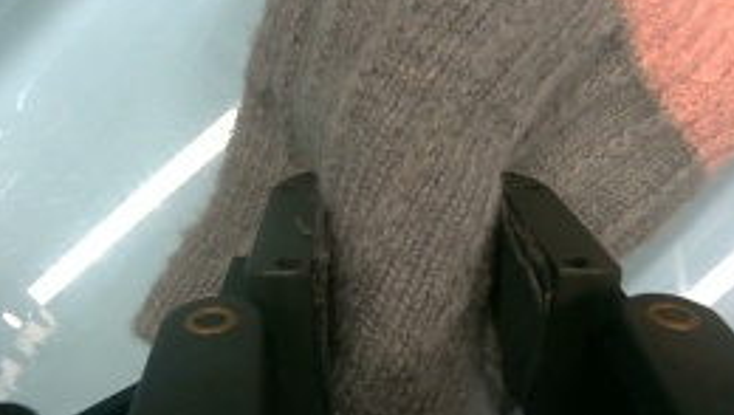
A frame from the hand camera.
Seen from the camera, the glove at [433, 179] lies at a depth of 9.3 centimetres.
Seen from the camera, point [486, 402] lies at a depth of 9.4 centimetres.
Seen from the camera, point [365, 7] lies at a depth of 10.0 centimetres.
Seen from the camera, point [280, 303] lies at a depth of 7.7 centimetres.
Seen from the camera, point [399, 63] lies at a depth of 9.6 centimetres.
